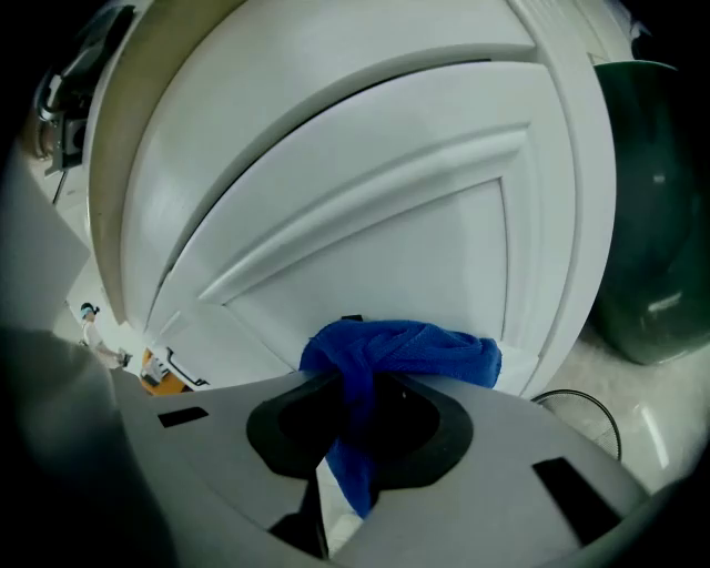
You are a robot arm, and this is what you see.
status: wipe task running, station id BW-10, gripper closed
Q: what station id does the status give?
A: BW-10
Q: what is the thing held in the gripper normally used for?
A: it's normally used for wiping and cleaning surfaces.
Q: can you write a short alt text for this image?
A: a wide-angle wrist camera view of a gripper working up against white cabinetry.
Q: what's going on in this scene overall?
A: a gripper is pinching a blue cloth in front of a white cabinet with a panelled door. there's a big dark green rounded object off to the right, and a person in the background on the left. the fisheye lens makes everything look curved.
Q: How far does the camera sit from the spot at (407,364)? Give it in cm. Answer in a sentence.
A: The depth is 9.7 centimeters.
